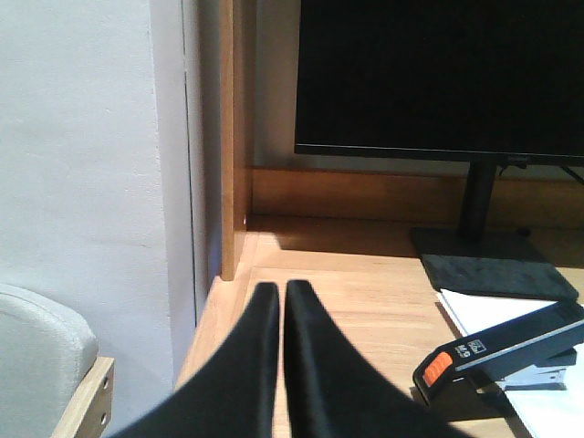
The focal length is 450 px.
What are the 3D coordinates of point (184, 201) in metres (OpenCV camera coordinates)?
(-0.128, 0.003, 0.594)

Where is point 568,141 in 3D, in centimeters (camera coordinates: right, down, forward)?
(33.7, -6.7, 53.6)

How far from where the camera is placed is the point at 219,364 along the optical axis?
7.8cm

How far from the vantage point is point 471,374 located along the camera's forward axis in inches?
14.16

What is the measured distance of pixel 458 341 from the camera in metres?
0.376

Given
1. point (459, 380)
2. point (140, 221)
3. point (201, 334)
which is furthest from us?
point (140, 221)

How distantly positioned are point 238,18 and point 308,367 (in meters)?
0.465

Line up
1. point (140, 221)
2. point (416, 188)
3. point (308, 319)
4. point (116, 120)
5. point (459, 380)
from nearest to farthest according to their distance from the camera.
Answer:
point (308, 319)
point (459, 380)
point (116, 120)
point (140, 221)
point (416, 188)

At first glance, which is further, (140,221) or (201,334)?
(140,221)

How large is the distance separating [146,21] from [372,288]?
383 millimetres

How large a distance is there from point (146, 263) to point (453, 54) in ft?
1.409

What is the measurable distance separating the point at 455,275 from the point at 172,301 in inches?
14.03

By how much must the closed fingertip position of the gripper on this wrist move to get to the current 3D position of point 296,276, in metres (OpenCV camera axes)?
(0.017, 0.065, 0.436)

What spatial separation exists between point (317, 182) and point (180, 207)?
240 mm

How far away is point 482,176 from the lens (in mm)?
642

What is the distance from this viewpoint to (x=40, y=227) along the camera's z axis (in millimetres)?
534

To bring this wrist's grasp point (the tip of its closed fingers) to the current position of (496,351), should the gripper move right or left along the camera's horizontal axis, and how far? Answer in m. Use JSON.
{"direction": "right", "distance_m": 0.169}

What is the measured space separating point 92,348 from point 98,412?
69mm

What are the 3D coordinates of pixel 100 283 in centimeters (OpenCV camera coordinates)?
(-22.2, 10.4, 55.6)

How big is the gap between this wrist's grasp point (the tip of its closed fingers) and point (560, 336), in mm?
337

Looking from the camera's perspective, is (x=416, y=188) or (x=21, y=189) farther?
(x=416, y=188)

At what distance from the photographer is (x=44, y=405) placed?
1.587 ft

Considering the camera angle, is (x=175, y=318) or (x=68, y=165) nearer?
(x=68, y=165)

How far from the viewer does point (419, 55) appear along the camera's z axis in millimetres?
510

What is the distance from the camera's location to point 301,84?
0.527 metres

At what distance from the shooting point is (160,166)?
500 millimetres

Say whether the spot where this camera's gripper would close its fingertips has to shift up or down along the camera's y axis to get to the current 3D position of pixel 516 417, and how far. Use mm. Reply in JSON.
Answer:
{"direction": "down", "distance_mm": 143}
